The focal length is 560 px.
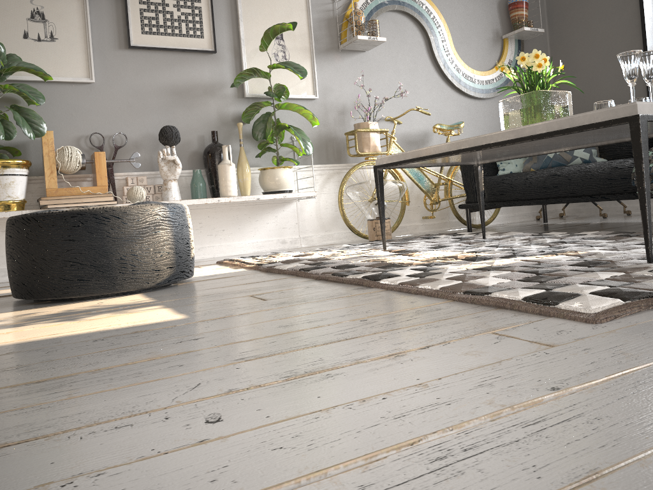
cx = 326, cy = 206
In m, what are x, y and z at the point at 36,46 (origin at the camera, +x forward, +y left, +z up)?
(3.35, 1.72, 0.95)

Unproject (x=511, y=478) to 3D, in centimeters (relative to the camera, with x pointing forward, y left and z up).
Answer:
(52, -17, -25)

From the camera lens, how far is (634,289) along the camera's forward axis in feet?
4.09

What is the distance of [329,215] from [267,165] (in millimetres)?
610

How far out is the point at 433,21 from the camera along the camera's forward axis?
476 cm

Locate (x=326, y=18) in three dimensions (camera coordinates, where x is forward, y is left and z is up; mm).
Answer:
(4319, 2, 1435)

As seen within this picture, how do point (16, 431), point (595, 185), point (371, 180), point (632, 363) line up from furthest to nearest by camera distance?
1. point (371, 180)
2. point (595, 185)
3. point (632, 363)
4. point (16, 431)

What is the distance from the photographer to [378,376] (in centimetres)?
87

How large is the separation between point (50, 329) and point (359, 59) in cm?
343

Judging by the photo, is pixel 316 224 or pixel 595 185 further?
pixel 316 224

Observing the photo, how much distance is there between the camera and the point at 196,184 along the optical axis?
11.8 feet

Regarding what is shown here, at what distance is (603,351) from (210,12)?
3573 millimetres

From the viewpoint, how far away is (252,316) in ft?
4.83

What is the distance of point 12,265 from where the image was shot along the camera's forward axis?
2.13m

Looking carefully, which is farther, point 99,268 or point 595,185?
point 595,185

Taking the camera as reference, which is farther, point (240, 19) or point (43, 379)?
point (240, 19)

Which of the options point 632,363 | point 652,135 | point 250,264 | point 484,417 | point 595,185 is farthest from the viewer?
point 595,185

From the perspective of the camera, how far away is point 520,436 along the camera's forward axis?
2.01 ft

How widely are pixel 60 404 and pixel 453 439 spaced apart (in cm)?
59

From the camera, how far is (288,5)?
163 inches

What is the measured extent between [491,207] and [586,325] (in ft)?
9.80

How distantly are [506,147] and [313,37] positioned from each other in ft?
7.47

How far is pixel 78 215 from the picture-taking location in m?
2.05
